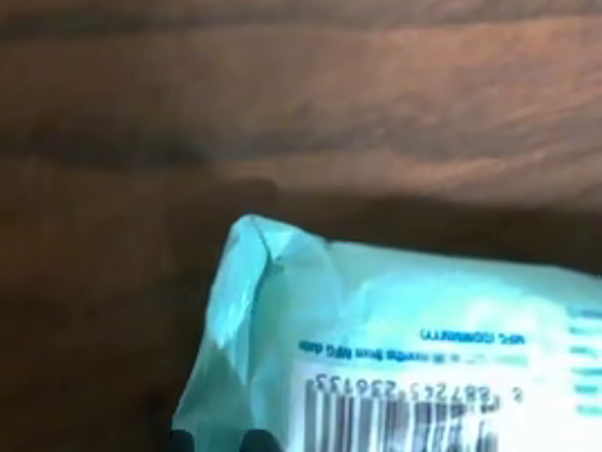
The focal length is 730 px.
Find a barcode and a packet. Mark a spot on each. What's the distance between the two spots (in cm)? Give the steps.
Barcode: at (419, 446), depth ≈ 8.9 cm
Packet: at (585, 446), depth ≈ 9.1 cm
Offset across the image ≈ 2.1 cm
Depth offset = 9.1 - 8.9 = 0.2 cm
Total distance = sqrt(offset across the image^2 + depth offset^2) = sqrt(2.1^2 + 0.2^2) = 2.1 cm
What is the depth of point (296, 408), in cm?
8.9
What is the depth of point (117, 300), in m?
0.093
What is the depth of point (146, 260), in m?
0.094
